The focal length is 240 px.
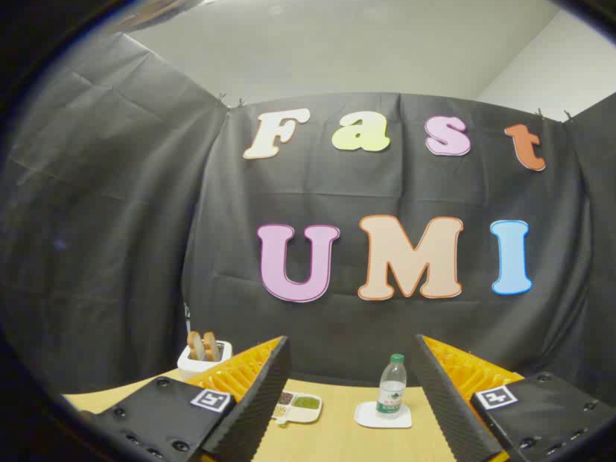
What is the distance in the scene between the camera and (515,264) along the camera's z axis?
591 mm

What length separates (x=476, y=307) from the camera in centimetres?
60.7

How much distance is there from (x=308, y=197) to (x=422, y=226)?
0.42m

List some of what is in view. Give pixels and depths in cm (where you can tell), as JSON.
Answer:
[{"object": "white coaster", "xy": [384, 415], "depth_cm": 38.0}, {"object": "water bottle", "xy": [391, 386]}, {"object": "white container", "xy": [202, 354], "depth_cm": 47.2}]

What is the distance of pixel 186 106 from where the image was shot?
101.0 centimetres

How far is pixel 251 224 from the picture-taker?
3.053ft

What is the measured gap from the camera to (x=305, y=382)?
61.9cm

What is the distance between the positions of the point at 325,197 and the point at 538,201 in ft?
2.71

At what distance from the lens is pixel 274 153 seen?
3.272 feet

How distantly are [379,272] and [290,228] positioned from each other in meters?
0.35

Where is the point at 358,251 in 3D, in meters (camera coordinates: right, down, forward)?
(0.163, 0.076, 0.778)

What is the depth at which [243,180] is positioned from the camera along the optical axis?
1.00 metres

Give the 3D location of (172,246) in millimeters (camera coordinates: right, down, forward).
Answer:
(-592, 64, 938)

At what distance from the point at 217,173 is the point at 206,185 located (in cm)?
7.8

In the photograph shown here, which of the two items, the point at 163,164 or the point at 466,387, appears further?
the point at 163,164

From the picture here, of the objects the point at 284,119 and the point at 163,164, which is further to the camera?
the point at 284,119

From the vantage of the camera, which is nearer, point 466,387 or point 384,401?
point 466,387

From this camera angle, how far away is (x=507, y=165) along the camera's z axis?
67.8 centimetres
